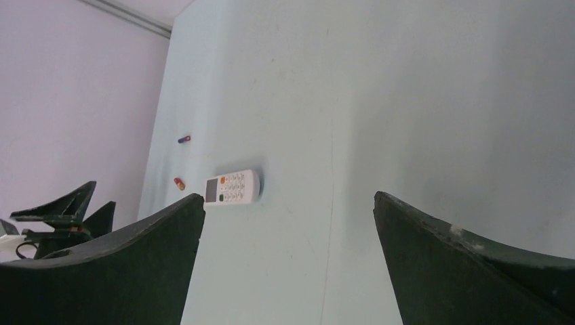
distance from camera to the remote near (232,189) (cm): 42.2
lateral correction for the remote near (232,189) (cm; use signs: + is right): -8.2
